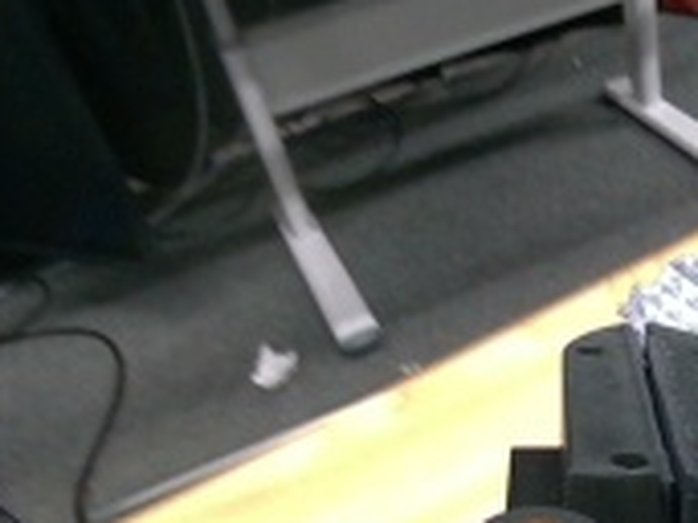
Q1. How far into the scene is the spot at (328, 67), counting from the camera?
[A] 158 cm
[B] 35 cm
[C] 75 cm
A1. A

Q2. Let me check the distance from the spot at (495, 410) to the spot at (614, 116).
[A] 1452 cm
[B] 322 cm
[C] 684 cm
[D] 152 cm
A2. D

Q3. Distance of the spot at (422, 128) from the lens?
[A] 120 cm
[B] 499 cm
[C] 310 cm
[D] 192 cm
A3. D

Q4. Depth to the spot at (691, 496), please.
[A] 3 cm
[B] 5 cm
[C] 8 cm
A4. C

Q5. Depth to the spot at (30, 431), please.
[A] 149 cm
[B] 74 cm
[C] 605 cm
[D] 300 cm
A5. A

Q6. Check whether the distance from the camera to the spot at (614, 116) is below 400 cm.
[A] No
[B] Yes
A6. B

